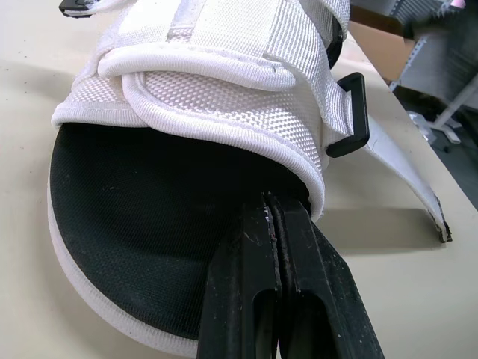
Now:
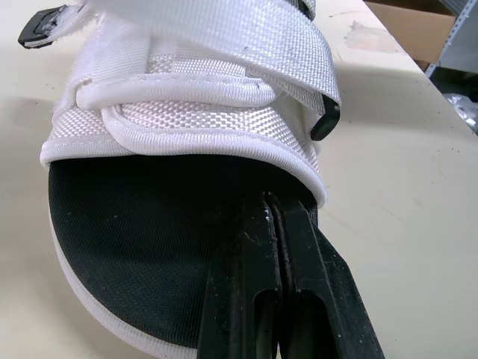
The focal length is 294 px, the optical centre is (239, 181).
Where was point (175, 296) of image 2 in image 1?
moved
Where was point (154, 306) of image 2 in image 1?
moved
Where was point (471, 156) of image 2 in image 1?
[430, 158]
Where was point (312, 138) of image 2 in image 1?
on the gripper
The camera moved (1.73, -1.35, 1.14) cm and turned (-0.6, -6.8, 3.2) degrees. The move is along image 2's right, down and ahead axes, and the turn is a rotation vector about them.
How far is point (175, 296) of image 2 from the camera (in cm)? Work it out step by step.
Match in image 1: it moved, so can't triangulate
Depth by eye ≈ 8.1 cm
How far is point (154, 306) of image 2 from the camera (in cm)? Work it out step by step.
Match in image 1: it moved, so can't triangulate
Depth by eye ≈ 7.9 cm
